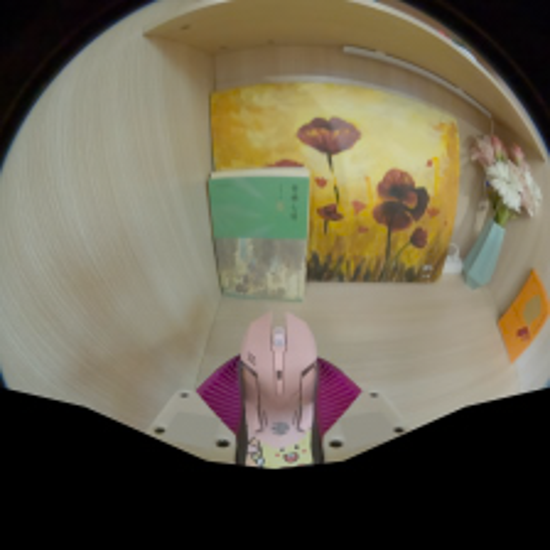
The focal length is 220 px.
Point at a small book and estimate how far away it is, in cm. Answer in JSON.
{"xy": [261, 217], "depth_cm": 34.7}
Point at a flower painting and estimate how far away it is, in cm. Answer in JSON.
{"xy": [381, 168], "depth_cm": 31.1}
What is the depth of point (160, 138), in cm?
18.7
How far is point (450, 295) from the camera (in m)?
0.383
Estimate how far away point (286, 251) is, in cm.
37.3
